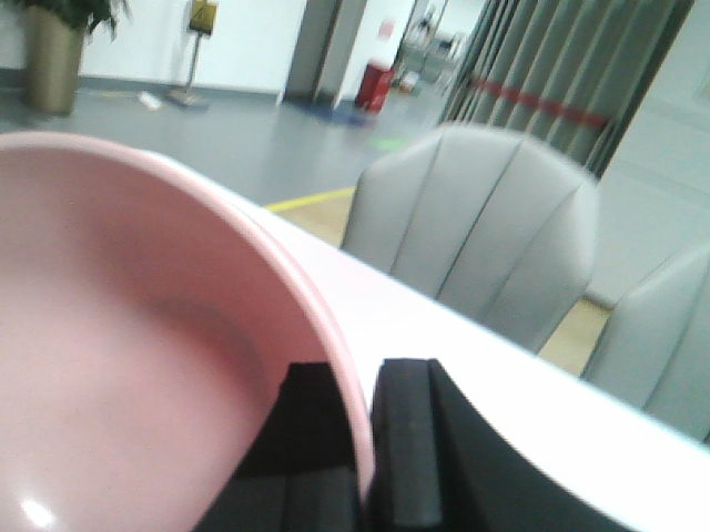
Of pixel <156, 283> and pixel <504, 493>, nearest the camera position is pixel <504, 493>.
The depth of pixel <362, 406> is 10 cm.
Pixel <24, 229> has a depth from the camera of 13 cm.
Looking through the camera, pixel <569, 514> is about 7 cm away.
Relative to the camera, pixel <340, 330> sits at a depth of 10 cm.
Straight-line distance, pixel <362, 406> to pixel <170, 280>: 7 cm.
